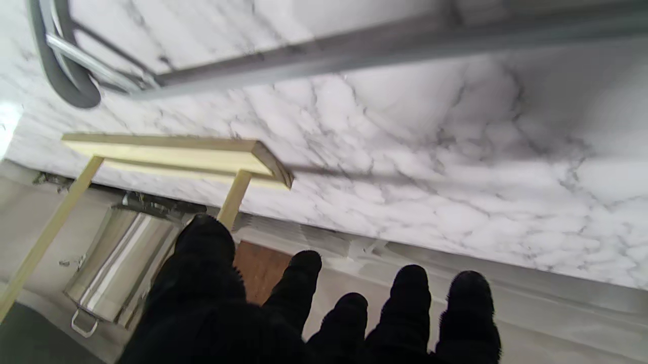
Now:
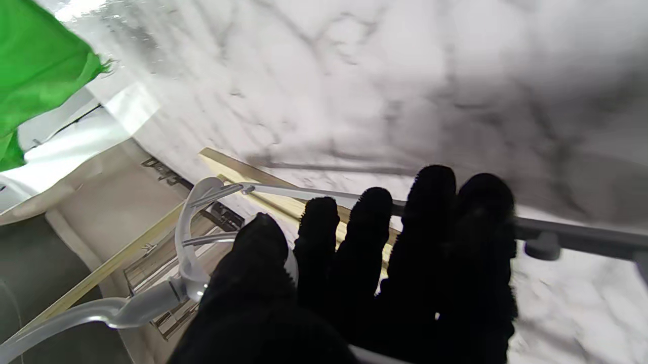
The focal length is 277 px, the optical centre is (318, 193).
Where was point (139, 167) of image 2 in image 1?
[31, 187]
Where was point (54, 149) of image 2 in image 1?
out of view
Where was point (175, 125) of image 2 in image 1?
[22, 121]
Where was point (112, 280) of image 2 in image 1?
[52, 303]
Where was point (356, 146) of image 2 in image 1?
[149, 67]
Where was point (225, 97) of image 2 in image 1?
[24, 65]
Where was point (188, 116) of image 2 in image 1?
[21, 105]
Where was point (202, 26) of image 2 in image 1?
out of view
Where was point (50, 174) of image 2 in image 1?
out of view
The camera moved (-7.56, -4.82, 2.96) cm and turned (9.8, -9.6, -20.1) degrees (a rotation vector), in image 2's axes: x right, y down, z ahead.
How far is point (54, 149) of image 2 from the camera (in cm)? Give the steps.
In image 1: out of view, so can't triangulate
Estimated depth ≈ 280.8 cm
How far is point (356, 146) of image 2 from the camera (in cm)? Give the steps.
In image 1: (149, 67)
Lens distortion: small
Without the rotation = (149, 67) rotated by (-9.8, 9.6, 20.1) degrees = (253, 91)
Disparity in x = 253 − 356 = -103 px
Pixels from centre = 253 − 318 = -65 px
Depth = (focal length × move right − pixels from centre × move ahead) / disparity = (277 × (-7.56) − (-65) × 2.96) / (-103) = (-2094.12 − (-192.4)) / (-103) = -1901.72 / (-103) = 18.5 cm
